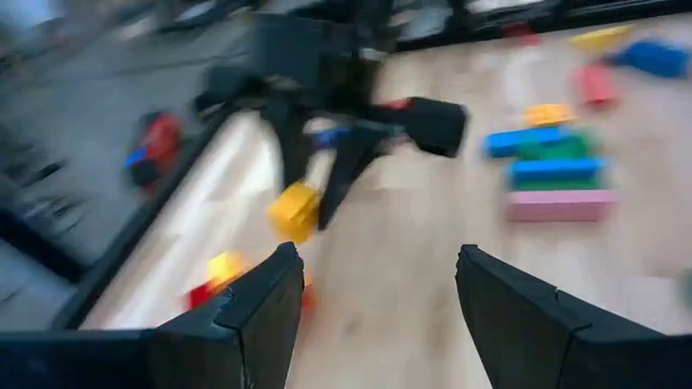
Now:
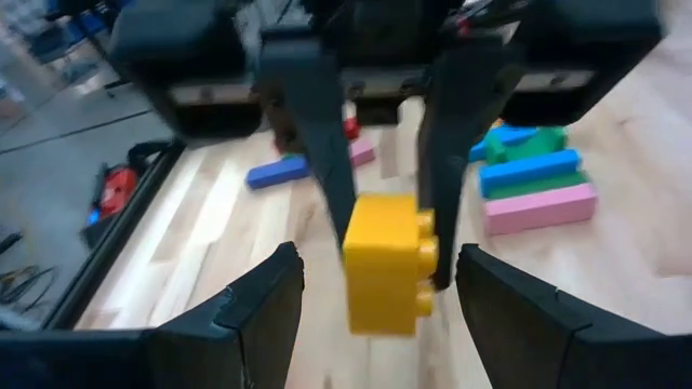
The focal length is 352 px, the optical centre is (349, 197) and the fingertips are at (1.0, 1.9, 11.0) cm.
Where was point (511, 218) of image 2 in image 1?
[532, 209]
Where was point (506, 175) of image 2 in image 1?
[534, 171]
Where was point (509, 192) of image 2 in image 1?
[536, 186]
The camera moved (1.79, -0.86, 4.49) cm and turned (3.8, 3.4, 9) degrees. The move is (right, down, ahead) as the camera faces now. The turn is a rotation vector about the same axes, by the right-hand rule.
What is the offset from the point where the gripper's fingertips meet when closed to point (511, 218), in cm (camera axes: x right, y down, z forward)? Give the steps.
Match in image 1: (532, 209)
Lens distortion: small
With the camera's turn undone = (532, 209) rotated by (-3.8, -3.4, -9) degrees = (508, 205)
Parallax in y = 205 - 218 = -13 px
Pixels from centre = 205 - 197 = 8 px
Depth = (focal length * move down - pixels from centre * move ahead) / parallax = (352 * (-0.86) - 8 * 4.49) / (-13) = (-302.72 - 35.92) / (-13) = -338.64 / (-13) = 26.0 cm
Right of the camera: about 12.2 cm
Down from the camera: about 1.6 cm
From the fingertips = (right, down, depth) - fingertips = (12.2, 1.6, 26.0) - (1.0, 1.9, 11.0) = (11.2, -0.3, 15.0) cm
If I closed now, would that point be between the fingertips? no
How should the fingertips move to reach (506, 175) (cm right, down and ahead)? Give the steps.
Match in image 1: (534, 171)
Lens distortion: small
With the camera's turn undone = (534, 171) rotated by (-3.8, -3.4, -9) degrees = (503, 169)
Parallax in y = 169 - 175 = -6 px, too small to triangulate
Depth by eye: about 28.3 cm
Right of the camera: about 12.8 cm
Down from the camera: about -1.8 cm
From the fingertips = (right, down, depth) - fingertips = (12.8, -1.8, 28.3) - (1.0, 1.9, 11.0) = (11.8, -3.7, 17.3) cm
If I closed now, would that point be between the fingertips? no
